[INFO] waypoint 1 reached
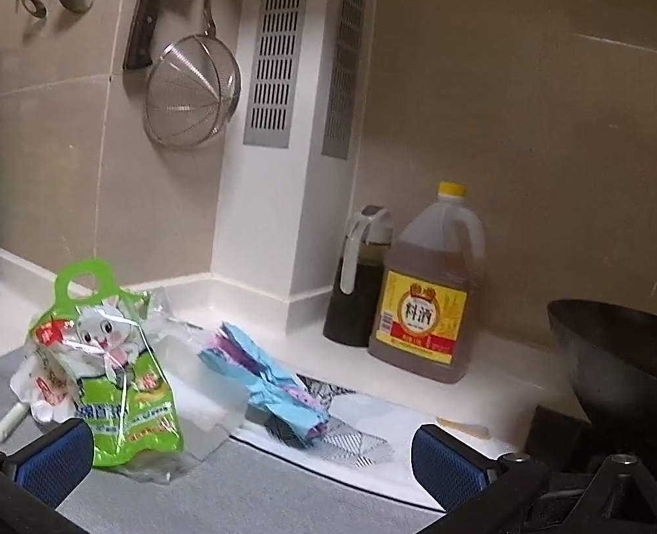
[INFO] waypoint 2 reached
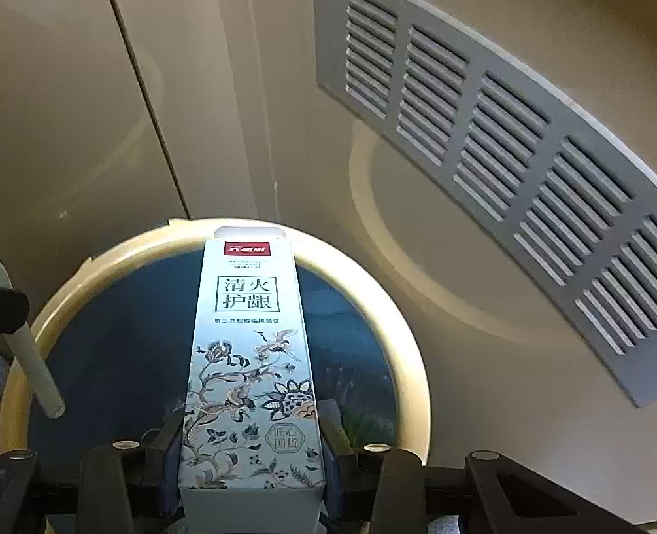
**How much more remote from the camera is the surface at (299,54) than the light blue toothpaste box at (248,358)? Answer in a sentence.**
With the light blue toothpaste box at (248,358) set to zero depth, the surface at (299,54) sits at 5.1 inches.

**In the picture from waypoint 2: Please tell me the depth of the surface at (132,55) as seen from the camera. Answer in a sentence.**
The z-distance from the camera to the surface at (132,55) is 11.2 inches.

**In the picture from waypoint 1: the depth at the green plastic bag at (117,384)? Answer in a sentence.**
Seen from the camera, the green plastic bag at (117,384) lies at a depth of 13.6 inches.

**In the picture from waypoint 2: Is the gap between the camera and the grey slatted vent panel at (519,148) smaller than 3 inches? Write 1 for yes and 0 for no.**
0

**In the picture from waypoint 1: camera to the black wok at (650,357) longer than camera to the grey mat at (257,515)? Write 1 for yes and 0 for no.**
1

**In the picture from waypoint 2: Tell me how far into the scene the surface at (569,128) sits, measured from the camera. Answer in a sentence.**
Measured from the camera, the surface at (569,128) is 6.0 inches away.

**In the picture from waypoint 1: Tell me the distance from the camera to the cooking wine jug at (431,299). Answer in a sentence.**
The cooking wine jug at (431,299) sits 24.6 inches from the camera.

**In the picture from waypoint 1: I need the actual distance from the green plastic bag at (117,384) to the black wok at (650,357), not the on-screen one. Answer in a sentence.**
As the crow flies, the green plastic bag at (117,384) to the black wok at (650,357) is 21.7 inches.

